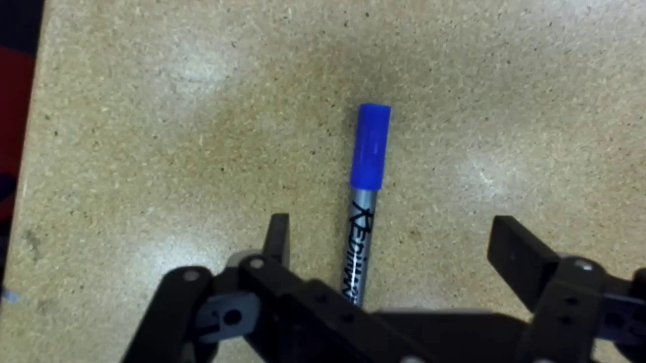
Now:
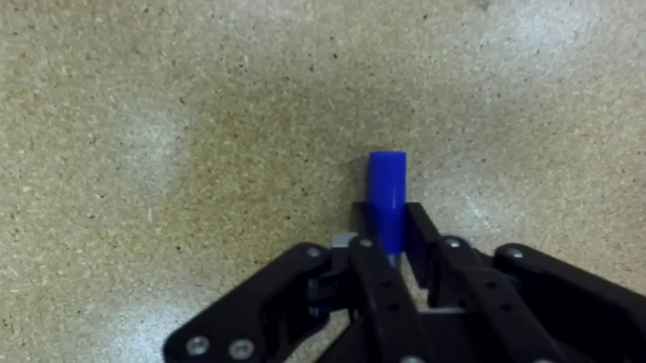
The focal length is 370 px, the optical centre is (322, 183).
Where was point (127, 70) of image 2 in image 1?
[189, 14]
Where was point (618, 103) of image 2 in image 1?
[618, 77]
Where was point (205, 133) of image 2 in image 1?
[250, 74]
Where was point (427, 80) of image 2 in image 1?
[445, 43]
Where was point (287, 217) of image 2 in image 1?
[313, 152]
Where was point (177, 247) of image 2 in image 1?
[222, 168]
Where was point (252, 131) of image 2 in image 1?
[289, 76]
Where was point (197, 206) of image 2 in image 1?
[239, 136]
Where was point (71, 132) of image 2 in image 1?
[141, 65]
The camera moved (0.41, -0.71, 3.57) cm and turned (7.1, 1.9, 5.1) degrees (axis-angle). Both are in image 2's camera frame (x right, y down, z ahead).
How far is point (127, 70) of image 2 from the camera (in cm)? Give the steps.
In image 1: (189, 14)
Lens distortion: small
Corrected for the turn = (189, 14) rotated by (-7.1, -1.9, -5.1) degrees = (169, 77)
Parallax in x = 169 − 127 = 42 px
Pixels from centre = 169 − 322 = -153 px
Depth = (focal length × move right − pixels from centre × move ahead) ÷ parallax = (370 × 0.41 − (-153) × 3.57) ÷ 42 = (151.7 − (-546.21)) ÷ 42 = 697.91 ÷ 42 = 16.6 cm
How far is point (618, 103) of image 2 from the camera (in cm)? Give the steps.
In image 1: (618, 77)
Lens distortion: small
Corrected for the turn = (618, 77) rotated by (-7.1, -1.9, -5.1) degrees = (582, 103)
Parallax in x = 582 − 618 = -36 px
Pixels from centre = 582 − 322 = 260 px
Depth = (focal length × move right − pixels from centre × move ahead) ÷ parallax = (370 × 0.41 − 260 × 3.57) ÷ (-36) = (151.7 − 928.2) ÷ (-36) = -776.5 ÷ (-36) = 21.6 cm
